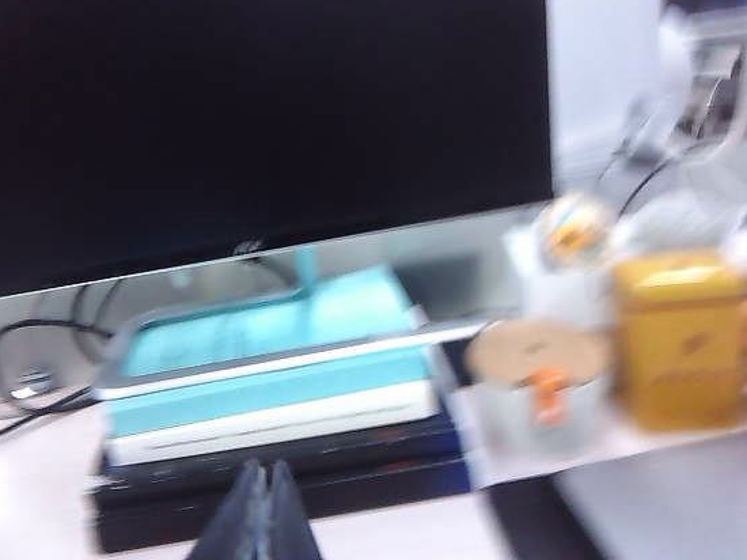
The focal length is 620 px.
How far apart sideways are the gripper tips and the small cup, and in what direction? Roughly is fine.
right: 15 cm
how far do I still have to push forward to be even with the small cup
Roughly is fine.
27 cm
